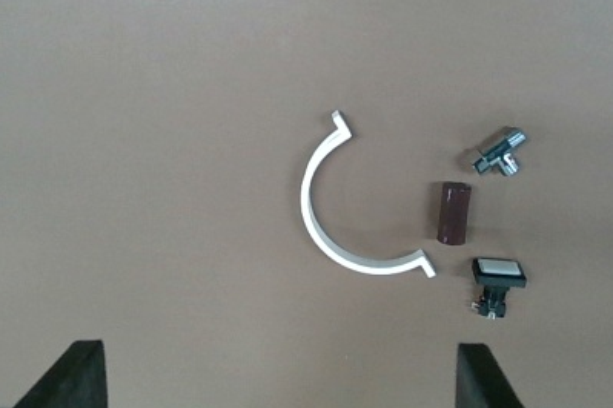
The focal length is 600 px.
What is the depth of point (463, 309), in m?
0.65
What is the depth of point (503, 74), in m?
0.60
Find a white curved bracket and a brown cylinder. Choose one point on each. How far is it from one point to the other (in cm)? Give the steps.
White curved bracket: at (341, 256), depth ≈ 62.8 cm
Brown cylinder: at (455, 195), depth ≈ 60.1 cm
Gap across the image ≈ 13.2 cm
Depth gap = 62.8 - 60.1 = 2.7 cm
Straight-line distance = sqrt(gap across the image^2 + depth gap^2) = sqrt(13.2^2 + 2.7^2) = 13.5 cm
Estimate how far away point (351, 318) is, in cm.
66.4
